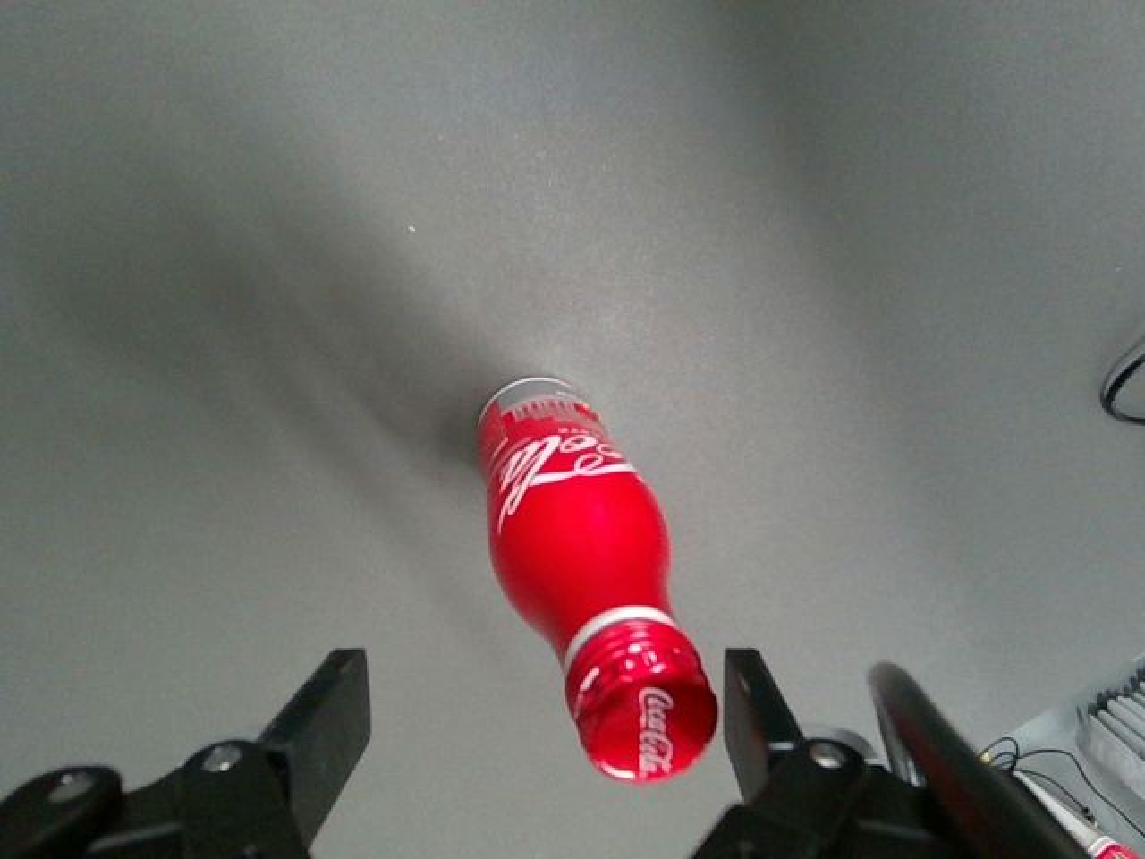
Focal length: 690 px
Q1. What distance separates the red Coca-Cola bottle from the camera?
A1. 16.7 cm.

